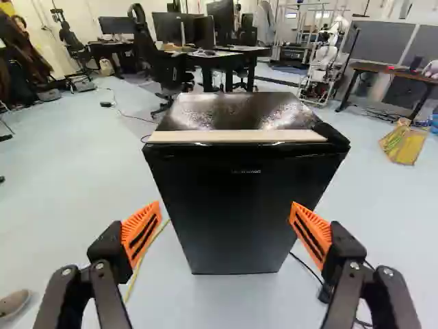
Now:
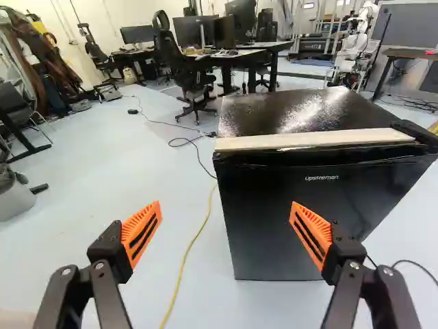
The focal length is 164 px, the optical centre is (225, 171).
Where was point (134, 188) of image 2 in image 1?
[98, 183]
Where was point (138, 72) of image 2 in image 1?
[116, 64]
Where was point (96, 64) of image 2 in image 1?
[71, 52]
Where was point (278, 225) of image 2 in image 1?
[220, 217]
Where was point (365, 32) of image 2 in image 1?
[335, 45]
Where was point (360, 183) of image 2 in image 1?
[283, 178]
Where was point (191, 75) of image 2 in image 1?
[167, 71]
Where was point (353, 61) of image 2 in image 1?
[324, 71]
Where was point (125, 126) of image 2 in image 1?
[96, 119]
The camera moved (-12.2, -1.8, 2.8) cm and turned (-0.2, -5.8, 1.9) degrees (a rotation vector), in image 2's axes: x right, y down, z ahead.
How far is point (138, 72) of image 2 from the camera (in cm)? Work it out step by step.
In image 1: (116, 64)
Lens distortion: small
Corrected for the turn = (116, 64) rotated by (0.2, 5.8, -1.9) degrees = (135, 73)
Parallax in x = 135 - 138 = -3 px, too small to triangulate
Estimated depth ≈ 503.7 cm
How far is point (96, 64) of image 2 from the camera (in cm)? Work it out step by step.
In image 1: (71, 52)
Lens distortion: too large to triangulate
Estimated depth ≈ 427.3 cm
